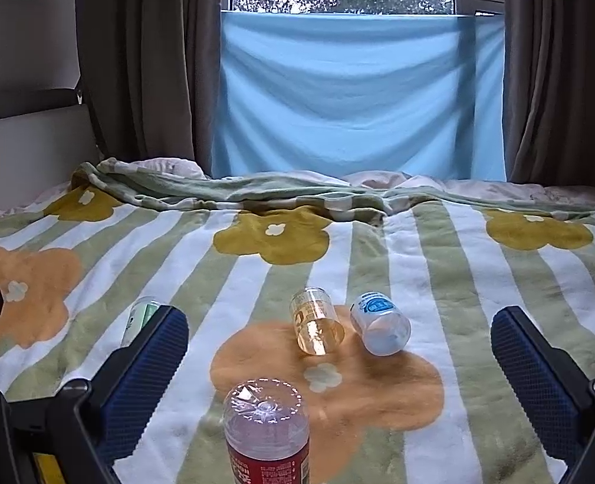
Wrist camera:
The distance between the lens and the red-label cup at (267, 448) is 22.3 centimeters.
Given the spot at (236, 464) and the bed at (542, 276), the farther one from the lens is the bed at (542, 276).
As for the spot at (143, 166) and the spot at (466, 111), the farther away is the spot at (466, 111).
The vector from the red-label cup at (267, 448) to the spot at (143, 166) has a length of 92.6 centimeters.
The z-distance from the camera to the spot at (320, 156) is 129.6 centimeters.
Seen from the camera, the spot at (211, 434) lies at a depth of 33.5 centimeters.
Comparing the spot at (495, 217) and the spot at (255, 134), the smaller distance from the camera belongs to the spot at (495, 217).
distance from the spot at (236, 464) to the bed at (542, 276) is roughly 54.1 centimeters
